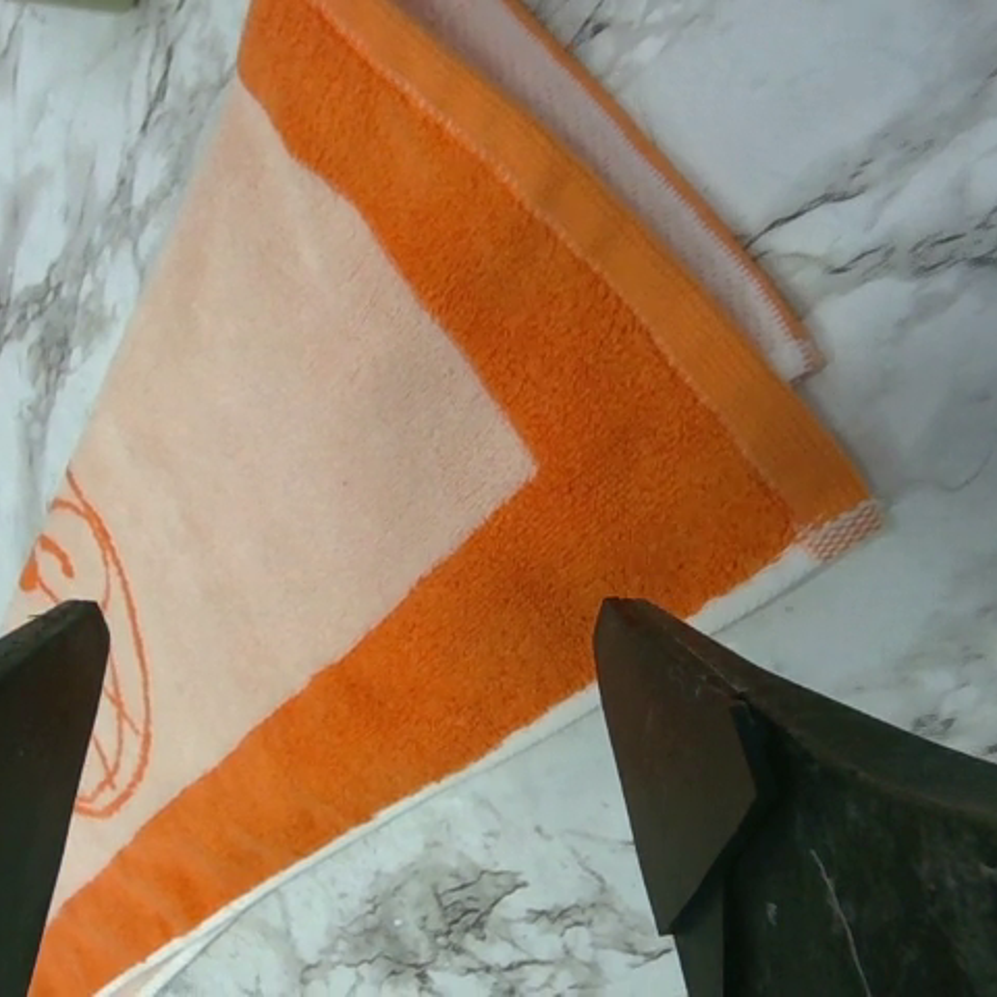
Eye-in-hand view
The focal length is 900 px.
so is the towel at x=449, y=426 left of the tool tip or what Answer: nope
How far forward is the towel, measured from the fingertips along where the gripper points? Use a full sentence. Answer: The approach-axis offset between the TCP and the towel is 7.9 centimetres.
